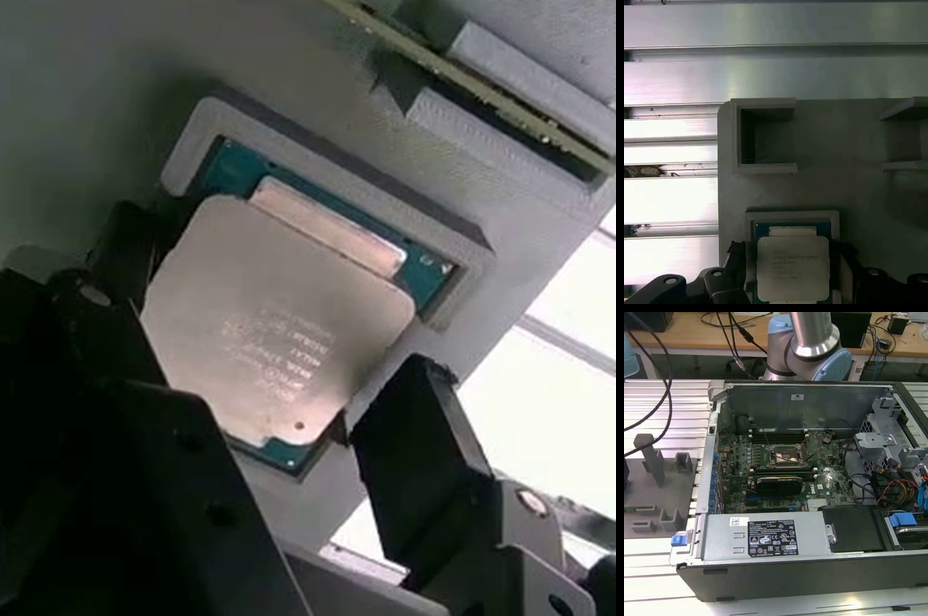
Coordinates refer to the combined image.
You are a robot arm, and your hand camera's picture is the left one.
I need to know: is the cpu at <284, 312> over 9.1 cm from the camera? Yes
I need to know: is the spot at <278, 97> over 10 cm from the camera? Yes
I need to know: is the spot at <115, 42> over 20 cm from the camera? No
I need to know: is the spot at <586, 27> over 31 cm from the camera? No
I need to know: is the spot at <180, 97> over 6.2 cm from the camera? Yes
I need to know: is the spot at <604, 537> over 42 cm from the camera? No
